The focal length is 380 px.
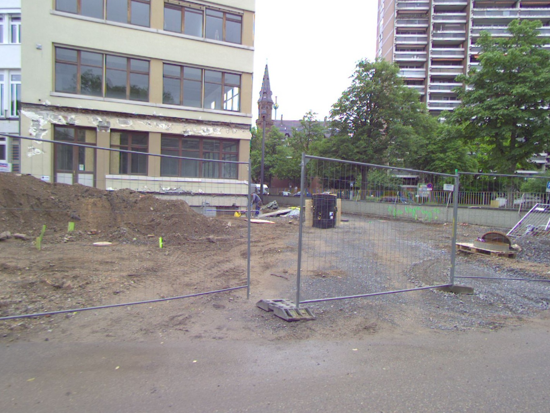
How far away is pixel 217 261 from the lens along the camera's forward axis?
7544mm

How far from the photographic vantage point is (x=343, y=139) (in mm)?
31995

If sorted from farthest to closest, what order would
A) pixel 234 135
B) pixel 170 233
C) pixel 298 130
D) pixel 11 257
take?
pixel 298 130, pixel 234 135, pixel 170 233, pixel 11 257

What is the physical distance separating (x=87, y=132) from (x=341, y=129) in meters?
21.1

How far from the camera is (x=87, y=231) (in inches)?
419

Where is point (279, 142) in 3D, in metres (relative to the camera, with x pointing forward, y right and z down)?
(51.01, 0.56, -8.18)

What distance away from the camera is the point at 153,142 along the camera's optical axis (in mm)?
22513

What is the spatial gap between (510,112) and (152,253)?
2043 cm

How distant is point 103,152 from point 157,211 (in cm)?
1109

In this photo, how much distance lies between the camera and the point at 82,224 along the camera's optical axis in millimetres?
11198

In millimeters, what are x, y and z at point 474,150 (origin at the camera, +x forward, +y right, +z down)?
(54995, 27631, -7483)

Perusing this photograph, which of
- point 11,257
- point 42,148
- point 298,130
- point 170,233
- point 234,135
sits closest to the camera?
point 11,257

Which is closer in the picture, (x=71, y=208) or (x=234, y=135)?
(x=71, y=208)

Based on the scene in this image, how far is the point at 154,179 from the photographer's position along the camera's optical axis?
2261 cm

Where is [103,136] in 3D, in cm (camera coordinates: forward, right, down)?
(2130, -990, -384)

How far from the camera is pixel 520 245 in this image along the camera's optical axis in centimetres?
1053

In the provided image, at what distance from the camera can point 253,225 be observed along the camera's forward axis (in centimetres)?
1518

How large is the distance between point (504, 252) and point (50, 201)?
42.7 ft

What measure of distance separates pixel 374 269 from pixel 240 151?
59.6 feet

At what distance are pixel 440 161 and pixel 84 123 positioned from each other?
38560mm

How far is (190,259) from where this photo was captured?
7602 millimetres

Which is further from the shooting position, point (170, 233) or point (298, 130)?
point (298, 130)

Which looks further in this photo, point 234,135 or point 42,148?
point 234,135
